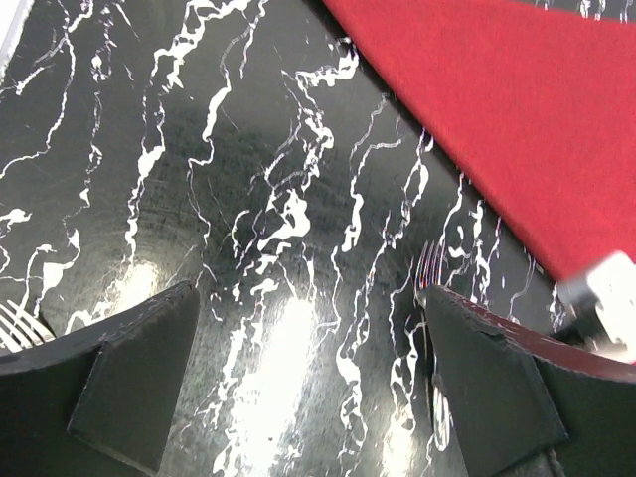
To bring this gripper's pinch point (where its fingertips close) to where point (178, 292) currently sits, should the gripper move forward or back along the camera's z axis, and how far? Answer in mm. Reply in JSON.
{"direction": "back", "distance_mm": 21}

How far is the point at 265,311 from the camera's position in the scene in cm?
32.2

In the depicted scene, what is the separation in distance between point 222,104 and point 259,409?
0.25 metres

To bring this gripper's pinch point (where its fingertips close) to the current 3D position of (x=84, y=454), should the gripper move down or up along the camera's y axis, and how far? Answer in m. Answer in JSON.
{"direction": "down", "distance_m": 0.022}

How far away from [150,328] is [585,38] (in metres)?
0.54

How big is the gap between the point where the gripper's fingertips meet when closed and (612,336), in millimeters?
165

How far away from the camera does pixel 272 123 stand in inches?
13.06

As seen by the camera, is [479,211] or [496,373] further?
[479,211]

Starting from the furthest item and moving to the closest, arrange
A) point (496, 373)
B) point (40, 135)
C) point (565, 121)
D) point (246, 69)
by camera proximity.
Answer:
1. point (565, 121)
2. point (246, 69)
3. point (40, 135)
4. point (496, 373)

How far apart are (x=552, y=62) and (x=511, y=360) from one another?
44.8 cm

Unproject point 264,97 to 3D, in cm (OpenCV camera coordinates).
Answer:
(-4.7, -12.4, 33.1)

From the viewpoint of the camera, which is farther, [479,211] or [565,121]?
[565,121]

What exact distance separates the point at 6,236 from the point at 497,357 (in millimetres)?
325

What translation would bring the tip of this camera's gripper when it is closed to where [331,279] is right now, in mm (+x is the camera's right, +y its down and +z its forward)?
(12, 13, 190)

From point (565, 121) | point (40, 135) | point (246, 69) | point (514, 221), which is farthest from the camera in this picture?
point (565, 121)

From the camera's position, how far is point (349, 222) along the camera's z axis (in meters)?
0.35

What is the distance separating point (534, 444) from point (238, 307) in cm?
26.3

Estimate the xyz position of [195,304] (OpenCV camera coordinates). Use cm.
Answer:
(-4.7, 2.3, 14.5)

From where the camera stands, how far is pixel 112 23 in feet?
0.99

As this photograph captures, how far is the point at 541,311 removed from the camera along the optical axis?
398 mm

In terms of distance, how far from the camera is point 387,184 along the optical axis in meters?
0.36

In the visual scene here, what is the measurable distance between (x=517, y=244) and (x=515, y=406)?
0.35 metres

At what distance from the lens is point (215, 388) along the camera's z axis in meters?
0.31

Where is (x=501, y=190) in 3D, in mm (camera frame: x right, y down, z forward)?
(177, -51, 376)

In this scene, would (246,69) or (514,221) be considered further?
(514,221)

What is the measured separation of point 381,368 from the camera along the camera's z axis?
34.7 centimetres

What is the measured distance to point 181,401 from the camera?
301mm
